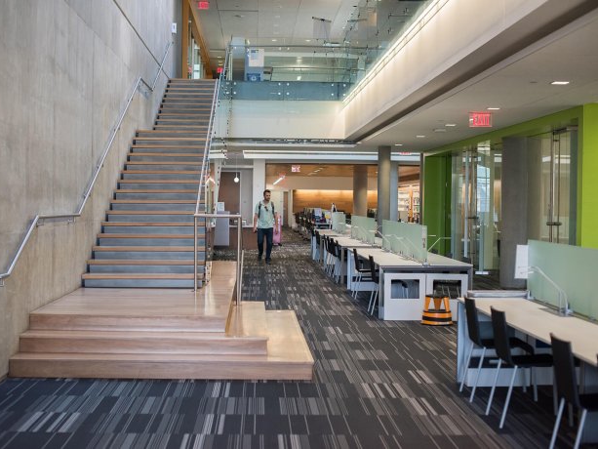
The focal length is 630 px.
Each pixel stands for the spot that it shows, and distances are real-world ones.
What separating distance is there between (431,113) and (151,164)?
4.50m

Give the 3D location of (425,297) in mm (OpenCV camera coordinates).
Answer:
(1596, 915, 7949)

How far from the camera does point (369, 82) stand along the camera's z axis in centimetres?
1204

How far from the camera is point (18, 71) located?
5.28m

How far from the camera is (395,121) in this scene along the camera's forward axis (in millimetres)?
11351

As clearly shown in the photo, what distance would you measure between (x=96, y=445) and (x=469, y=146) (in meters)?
11.5

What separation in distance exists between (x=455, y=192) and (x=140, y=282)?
9.94m

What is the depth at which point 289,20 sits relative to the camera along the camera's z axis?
1878 cm

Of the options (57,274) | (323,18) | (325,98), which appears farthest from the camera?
(323,18)

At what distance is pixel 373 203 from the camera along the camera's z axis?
1400 inches

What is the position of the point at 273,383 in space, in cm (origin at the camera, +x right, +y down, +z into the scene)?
(-21, 131, 520)

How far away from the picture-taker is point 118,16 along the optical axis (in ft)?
29.5

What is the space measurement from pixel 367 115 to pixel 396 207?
33.6ft

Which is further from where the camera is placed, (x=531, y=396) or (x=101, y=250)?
(x=101, y=250)

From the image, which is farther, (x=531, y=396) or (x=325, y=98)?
(x=325, y=98)

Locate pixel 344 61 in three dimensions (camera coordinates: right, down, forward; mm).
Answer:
(1016, -3627, 13978)

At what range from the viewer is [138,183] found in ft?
31.0

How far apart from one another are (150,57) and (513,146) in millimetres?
6896

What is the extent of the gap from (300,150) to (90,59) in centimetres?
1079

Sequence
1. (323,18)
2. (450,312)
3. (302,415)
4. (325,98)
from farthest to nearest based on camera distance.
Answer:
(323,18) > (325,98) > (450,312) > (302,415)

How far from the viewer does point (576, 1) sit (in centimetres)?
457

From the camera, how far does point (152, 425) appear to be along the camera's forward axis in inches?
165

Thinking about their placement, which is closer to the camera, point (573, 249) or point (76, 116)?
point (573, 249)
